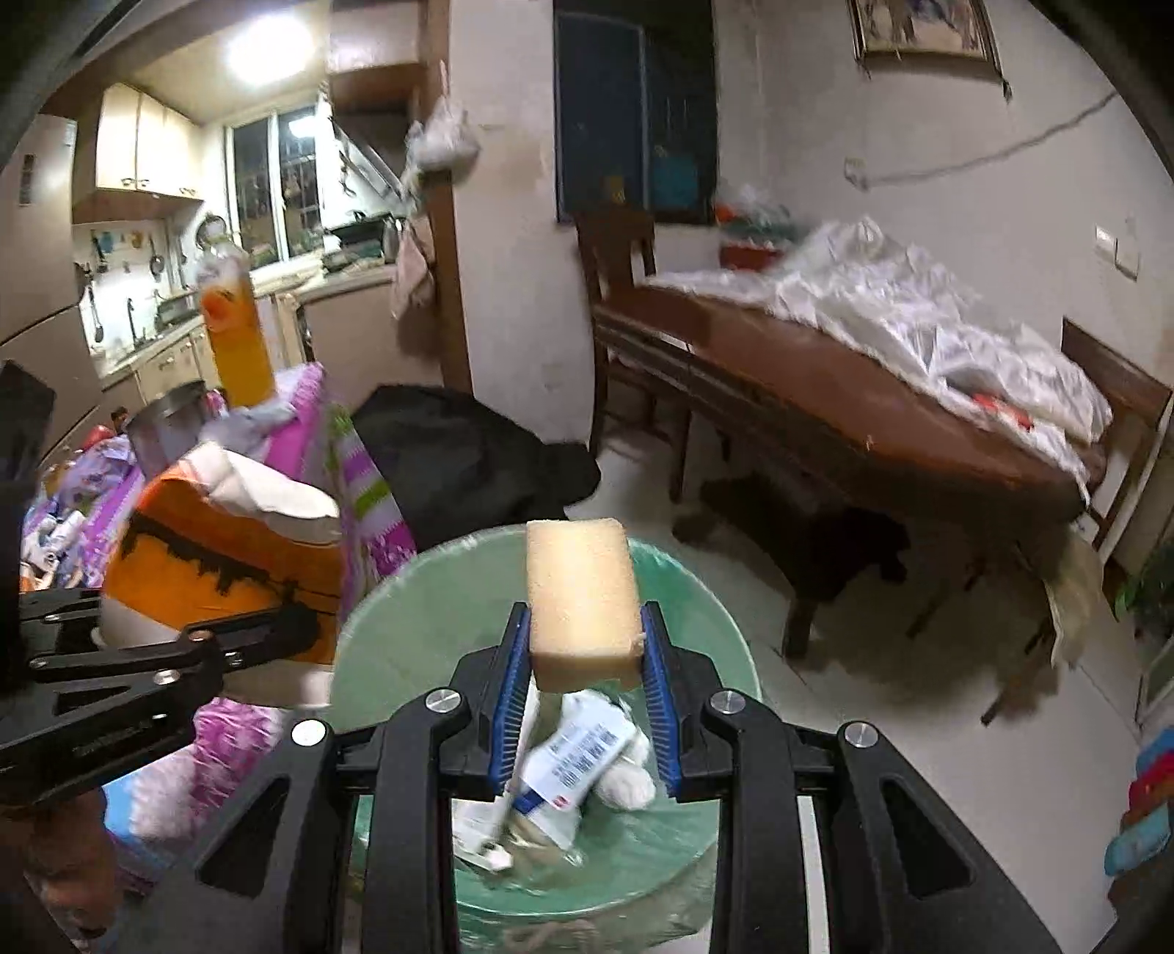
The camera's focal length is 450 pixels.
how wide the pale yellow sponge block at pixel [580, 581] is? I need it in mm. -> approx. 31 mm
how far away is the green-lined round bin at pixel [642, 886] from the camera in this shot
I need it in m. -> approx. 0.137 m
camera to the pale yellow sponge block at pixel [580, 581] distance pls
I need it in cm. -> approx. 13.1 cm
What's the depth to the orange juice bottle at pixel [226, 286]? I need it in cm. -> approx. 43.1 cm
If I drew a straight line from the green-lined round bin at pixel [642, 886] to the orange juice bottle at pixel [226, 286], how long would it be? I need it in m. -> approx. 0.770 m
